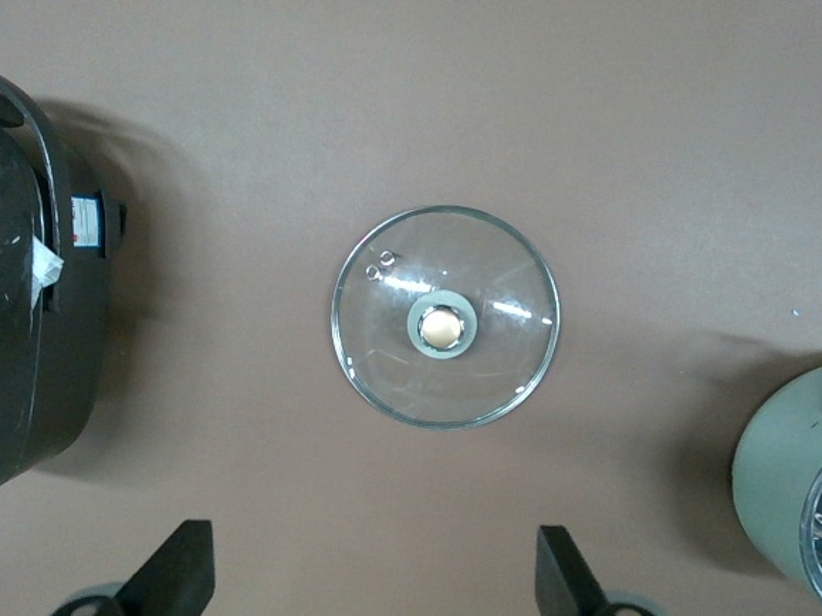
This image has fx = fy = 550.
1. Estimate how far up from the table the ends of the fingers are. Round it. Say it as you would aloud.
forty-three centimetres
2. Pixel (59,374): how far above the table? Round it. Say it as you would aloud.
eleven centimetres
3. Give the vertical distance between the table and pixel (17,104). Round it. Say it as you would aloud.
fourteen centimetres
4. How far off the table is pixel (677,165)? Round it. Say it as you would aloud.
zero centimetres
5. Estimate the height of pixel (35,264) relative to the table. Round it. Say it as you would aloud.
sixteen centimetres
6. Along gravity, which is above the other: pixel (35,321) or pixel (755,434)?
pixel (35,321)
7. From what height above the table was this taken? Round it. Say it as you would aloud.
fifty-eight centimetres
